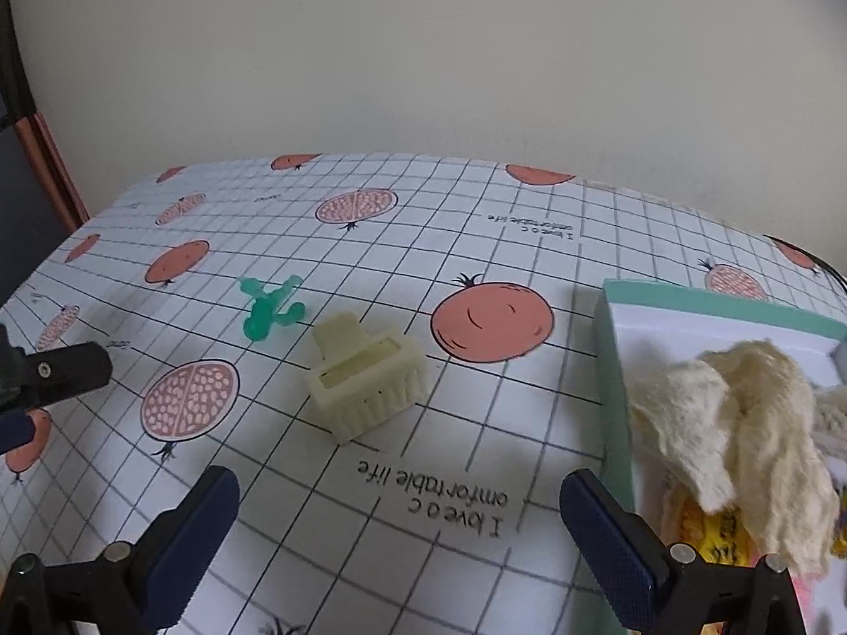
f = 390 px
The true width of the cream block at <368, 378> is 5 centimetres.
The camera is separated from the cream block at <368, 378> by 16 centimetres.
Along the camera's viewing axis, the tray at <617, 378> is 15 centimetres out.
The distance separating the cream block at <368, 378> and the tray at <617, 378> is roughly 11 centimetres.
